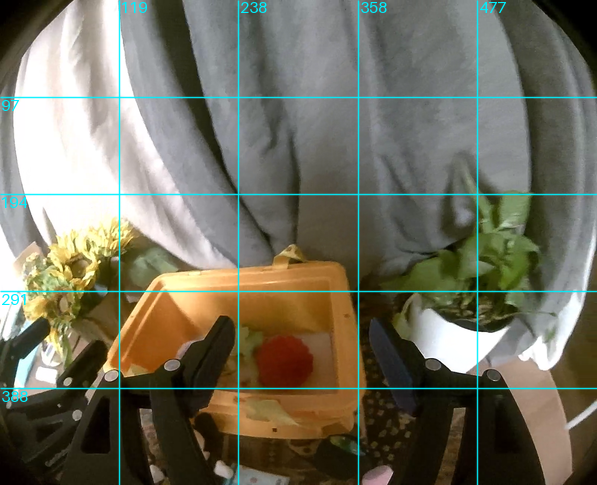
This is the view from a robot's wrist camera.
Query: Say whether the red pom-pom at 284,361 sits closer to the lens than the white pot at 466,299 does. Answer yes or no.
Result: no
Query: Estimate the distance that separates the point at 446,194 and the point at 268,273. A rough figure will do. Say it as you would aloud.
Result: twenty-seven centimetres
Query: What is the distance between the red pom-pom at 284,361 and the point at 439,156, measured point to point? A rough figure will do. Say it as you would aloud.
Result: thirty-two centimetres
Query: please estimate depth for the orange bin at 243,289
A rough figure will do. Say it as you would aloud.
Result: thirty-two centimetres
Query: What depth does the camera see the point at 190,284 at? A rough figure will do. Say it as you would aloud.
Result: thirty-two centimetres
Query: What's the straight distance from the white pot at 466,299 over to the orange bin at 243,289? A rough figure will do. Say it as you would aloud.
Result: thirty centimetres
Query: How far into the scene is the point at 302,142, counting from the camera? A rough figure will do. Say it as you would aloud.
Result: twenty-one centimetres
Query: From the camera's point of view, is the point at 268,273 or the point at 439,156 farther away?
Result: the point at 268,273
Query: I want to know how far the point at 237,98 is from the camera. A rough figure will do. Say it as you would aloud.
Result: twenty-one centimetres
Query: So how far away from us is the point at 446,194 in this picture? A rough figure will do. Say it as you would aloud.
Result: twenty-six centimetres
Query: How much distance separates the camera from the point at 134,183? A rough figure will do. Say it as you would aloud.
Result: thirty centimetres
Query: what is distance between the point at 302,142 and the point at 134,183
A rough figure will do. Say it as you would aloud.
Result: twenty-nine centimetres
